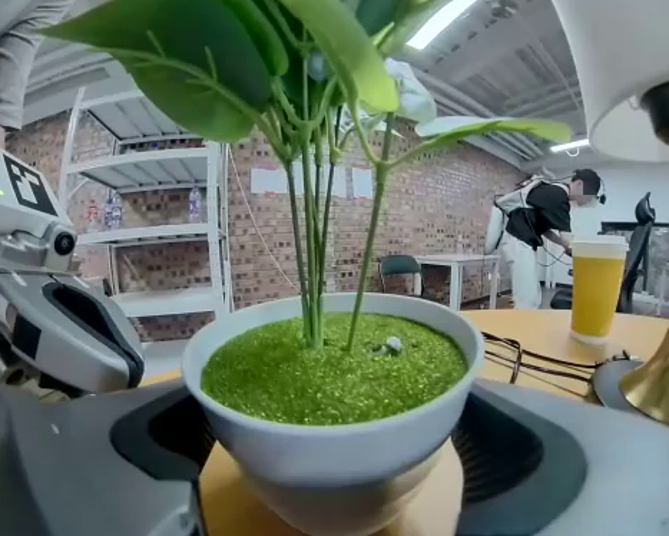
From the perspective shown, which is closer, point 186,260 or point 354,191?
point 186,260

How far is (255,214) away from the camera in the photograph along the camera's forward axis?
1789 mm

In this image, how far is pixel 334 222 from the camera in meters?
2.06

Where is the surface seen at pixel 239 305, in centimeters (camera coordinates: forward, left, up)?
(179.7, 82.3, -32.9)

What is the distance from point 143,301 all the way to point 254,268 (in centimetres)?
92.6

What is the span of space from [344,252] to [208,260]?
1.24m

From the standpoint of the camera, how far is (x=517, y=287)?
1437 millimetres

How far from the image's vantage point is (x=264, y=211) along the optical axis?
1813 millimetres

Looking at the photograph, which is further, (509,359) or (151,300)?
(151,300)

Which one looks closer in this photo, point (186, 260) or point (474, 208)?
point (186, 260)

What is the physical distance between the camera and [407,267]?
2.12 metres

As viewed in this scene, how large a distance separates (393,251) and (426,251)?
501 mm

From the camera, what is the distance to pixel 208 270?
66.02 inches

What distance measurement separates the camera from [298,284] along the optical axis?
78.16 inches

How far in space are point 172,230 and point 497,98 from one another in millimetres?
4020

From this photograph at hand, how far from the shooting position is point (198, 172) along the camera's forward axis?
1.31 meters

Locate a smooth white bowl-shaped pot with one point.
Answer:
(328,446)

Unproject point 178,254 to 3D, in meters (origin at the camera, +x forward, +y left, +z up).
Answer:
(1.571, 1.281, 0.118)
